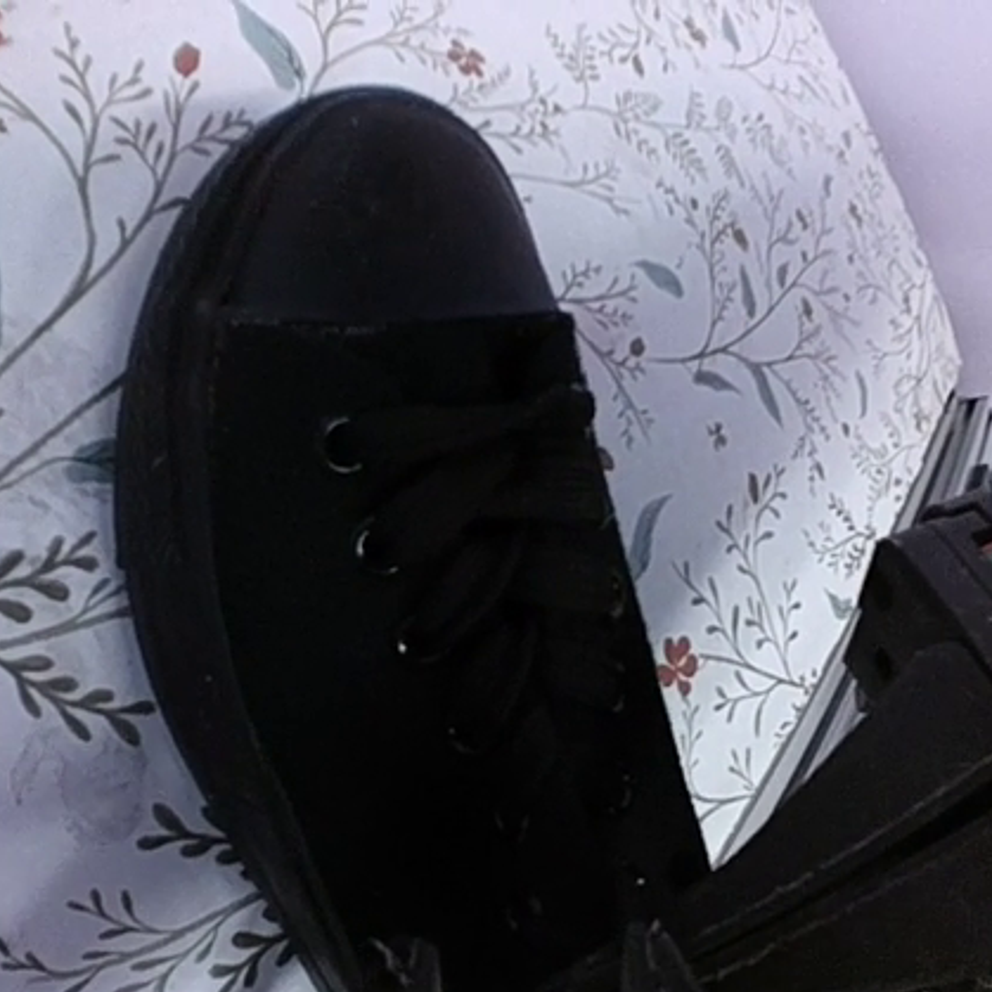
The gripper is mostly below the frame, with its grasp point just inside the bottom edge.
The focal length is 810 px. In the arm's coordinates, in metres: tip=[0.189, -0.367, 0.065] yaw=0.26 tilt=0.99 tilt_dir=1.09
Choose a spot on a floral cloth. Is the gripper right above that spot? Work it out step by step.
Floral cloth: at (29, 945)
Spot straight below the gripper: (397, 927)
Error right in the picture ≈ -0.049 m
Error up in the picture ≈ -0.007 m
Picture right, in the arm's axes = (cos(yaw), sin(yaw)) = (cos(0.26), sin(0.26)) = (0.966, 0.257)
Picture up, in the arm's axes = (-sin(yaw), cos(yaw)) = (-0.257, 0.966)
Move = error right × picture right + error up × picture up = -0.049 × (0.966, 0.257) + (-0.007) × (-0.257, 0.966) = (-0.046, -0.019) m
Target = tip + move = (0.189, -0.367) + (-0.046, -0.019) = (0.143, -0.386) m
Distance to move = √((-0.046)² + (-0.019)²) = 0.050 m
Lined up (within 0.02 m)? 0.050 ≥ 0.02, so no
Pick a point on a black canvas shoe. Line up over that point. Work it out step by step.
Black canvas shoe: at (391, 638)
Spot straight below the gripper: (397, 927)
Error right in the picture ≈ -0.004 m
Error up in the picture ≈ 0.044 m
Picture right, in the arm's axes = (cos(yaw), sin(yaw)) = (cos(0.26), sin(0.26)) = (0.966, 0.257)
Picture up, in the arm's axes = (-sin(yaw), cos(yaw)) = (-0.257, 0.966)
Move = error right × picture right + error up × picture up = -0.004 × (0.966, 0.257) + 0.044 × (-0.257, 0.966) = (-0.015, 0.041) m
Target = tip + move = (0.189, -0.367) + (-0.015, 0.041) = (0.174, -0.326) m
Distance to move = √((-0.015)² + 0.041²) = 0.044 m
Lined up before moving (within 0.02 m)? 0.044 ≥ 0.02, so no
